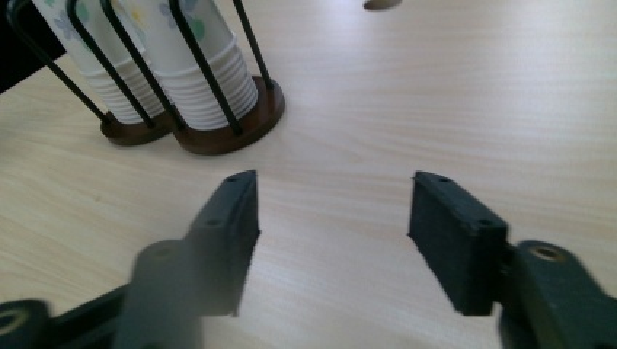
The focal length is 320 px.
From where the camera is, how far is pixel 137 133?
0.302 m

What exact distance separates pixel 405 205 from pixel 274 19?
36.8 centimetres

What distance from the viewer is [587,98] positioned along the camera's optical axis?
0.714 feet

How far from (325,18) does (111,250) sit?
0.360 metres

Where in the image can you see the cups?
(191,25)

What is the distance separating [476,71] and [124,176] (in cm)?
31.8

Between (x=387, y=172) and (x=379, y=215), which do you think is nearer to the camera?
(x=379, y=215)

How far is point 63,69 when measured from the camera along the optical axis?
0.518 meters

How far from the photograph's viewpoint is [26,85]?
50.6 centimetres

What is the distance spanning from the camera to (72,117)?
1.265ft

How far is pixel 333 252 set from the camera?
18.4 cm

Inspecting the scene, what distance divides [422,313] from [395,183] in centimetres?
8.2

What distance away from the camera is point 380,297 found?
162 millimetres

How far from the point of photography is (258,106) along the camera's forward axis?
0.928ft

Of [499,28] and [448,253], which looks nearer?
[448,253]

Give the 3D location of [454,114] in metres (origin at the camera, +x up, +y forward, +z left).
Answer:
(0.045, 0.237, -0.110)

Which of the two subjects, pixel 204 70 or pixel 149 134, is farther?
pixel 149 134

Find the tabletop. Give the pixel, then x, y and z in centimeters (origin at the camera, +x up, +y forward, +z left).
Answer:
(386, 58), at (11.4, 31.1, -7.7)

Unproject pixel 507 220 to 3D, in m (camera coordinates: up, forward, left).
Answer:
(-0.025, 0.172, -0.109)
